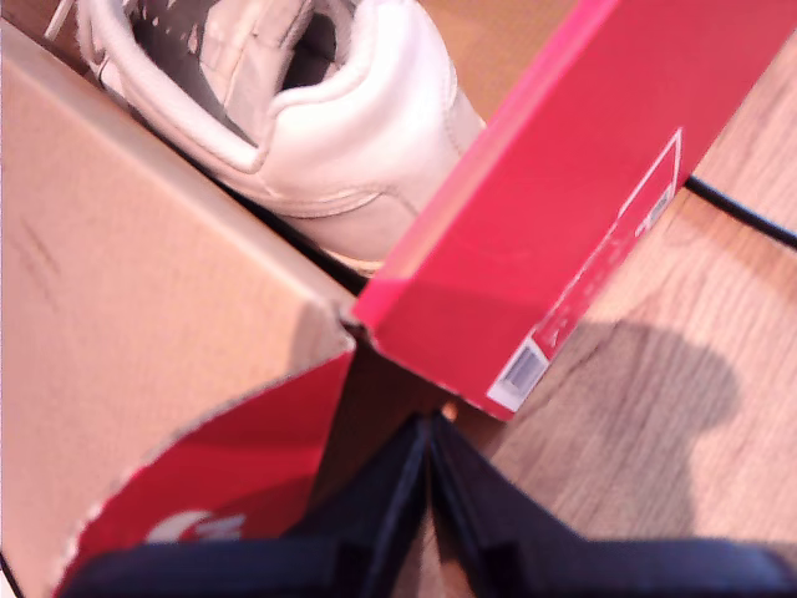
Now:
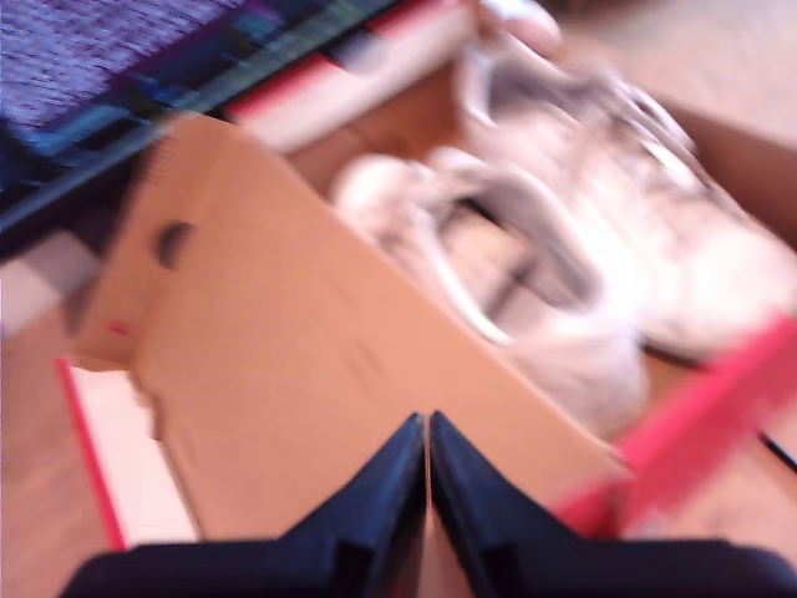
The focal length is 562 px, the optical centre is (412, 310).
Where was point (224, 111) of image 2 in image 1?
out of view
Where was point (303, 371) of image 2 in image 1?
out of view
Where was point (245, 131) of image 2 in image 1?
out of view
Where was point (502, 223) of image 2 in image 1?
out of view
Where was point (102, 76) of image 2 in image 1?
out of view
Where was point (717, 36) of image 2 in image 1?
out of view
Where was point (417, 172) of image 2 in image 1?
out of view
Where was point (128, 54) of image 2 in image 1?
out of view
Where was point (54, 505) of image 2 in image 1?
out of view
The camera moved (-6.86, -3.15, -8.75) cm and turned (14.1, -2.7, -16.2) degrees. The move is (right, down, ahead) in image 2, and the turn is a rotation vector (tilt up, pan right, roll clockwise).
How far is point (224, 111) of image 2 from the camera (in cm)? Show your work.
Same point in image 1: out of view, so can't triangulate
Depth by eye ~ 39.9 cm
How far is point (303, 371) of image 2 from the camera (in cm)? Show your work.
Same point in image 1: out of view, so can't triangulate
Depth by eye ~ 28.1 cm
